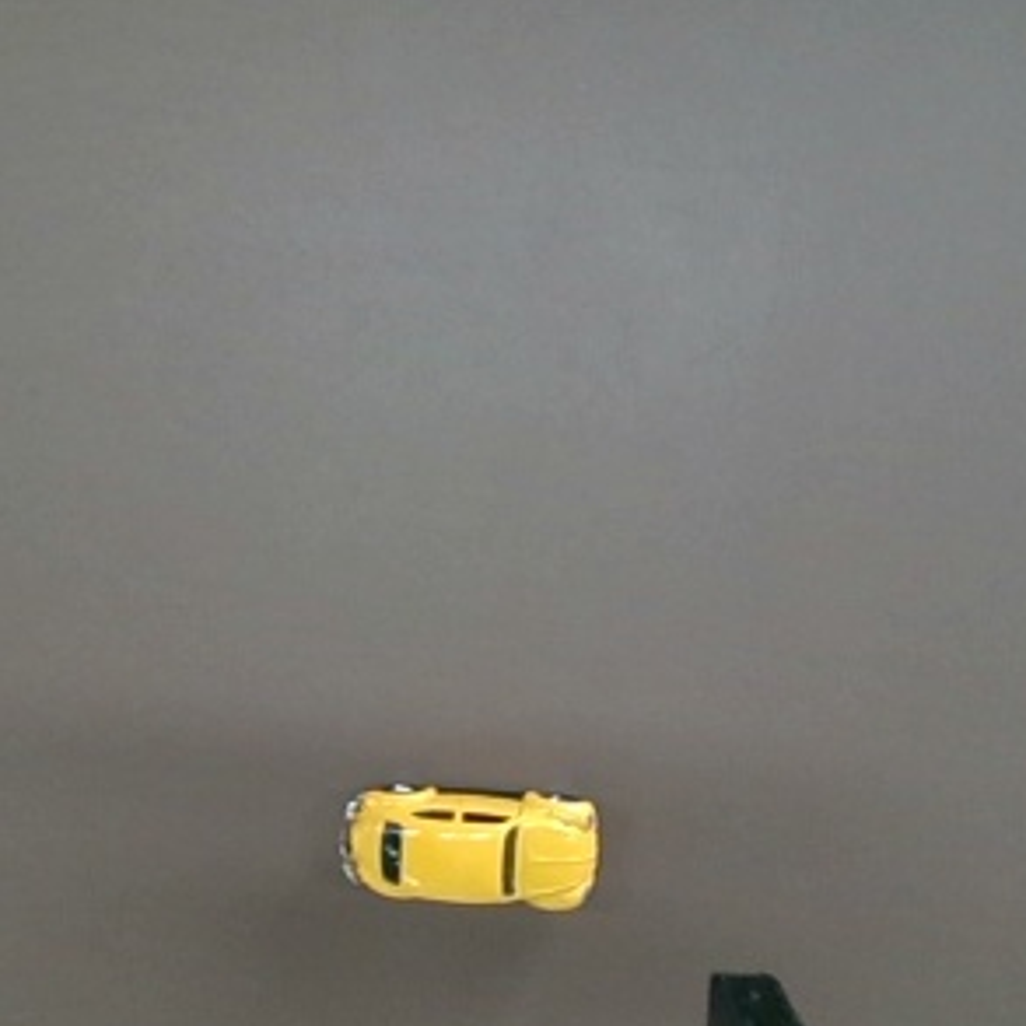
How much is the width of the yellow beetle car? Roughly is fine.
0.05m.
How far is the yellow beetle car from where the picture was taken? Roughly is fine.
0.57m.
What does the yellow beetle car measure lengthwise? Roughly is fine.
0.11m.
